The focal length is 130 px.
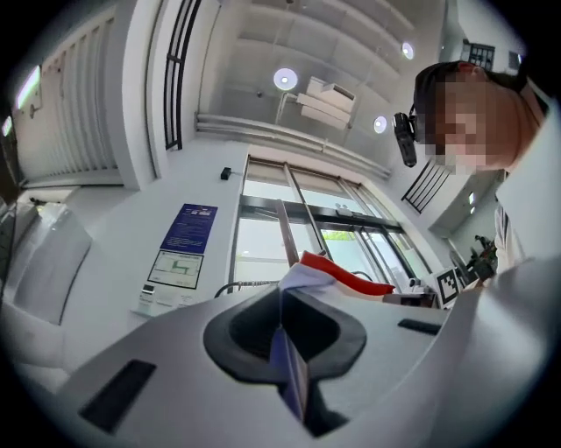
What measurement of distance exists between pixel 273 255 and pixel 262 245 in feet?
0.518

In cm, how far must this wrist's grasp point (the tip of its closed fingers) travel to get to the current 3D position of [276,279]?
111.6

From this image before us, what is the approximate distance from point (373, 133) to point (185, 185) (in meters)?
5.547

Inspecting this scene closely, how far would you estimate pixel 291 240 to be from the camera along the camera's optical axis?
387mm

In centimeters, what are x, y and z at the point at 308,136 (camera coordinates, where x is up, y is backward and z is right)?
(205.7, -291.0, 76.0)

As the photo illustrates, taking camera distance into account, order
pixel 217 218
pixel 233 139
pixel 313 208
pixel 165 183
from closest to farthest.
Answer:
1. pixel 217 218
2. pixel 165 183
3. pixel 313 208
4. pixel 233 139

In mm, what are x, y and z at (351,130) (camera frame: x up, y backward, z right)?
(2896, -3465, 2415)

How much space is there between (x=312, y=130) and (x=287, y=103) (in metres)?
1.016

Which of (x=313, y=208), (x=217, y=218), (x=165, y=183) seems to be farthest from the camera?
(x=313, y=208)

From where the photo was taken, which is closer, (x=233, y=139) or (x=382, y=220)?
(x=382, y=220)

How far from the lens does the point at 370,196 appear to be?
334.8cm

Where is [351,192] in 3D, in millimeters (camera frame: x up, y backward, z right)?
(700, -3032, 1850)

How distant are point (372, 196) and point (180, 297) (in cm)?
439.5

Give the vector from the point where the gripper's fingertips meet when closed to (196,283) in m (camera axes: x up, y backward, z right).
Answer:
(-0.294, -0.497, -0.443)

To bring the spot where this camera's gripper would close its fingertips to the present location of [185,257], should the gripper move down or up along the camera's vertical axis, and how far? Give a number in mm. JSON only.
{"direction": "down", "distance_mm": 176}

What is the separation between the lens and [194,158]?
5.366 ft

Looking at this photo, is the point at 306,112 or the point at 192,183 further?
the point at 306,112

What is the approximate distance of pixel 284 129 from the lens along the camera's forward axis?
2758 millimetres

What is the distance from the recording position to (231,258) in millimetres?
1041

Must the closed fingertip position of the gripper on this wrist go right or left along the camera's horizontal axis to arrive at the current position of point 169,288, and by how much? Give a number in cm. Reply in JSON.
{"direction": "left", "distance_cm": 57.8}

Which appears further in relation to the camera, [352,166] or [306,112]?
[352,166]

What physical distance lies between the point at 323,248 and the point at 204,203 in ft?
4.084

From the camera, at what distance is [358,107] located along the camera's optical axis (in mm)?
2957

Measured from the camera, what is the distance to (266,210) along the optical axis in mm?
1617

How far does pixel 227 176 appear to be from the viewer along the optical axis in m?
1.391

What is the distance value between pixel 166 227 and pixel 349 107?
15.208ft

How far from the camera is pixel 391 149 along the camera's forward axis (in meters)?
3.473
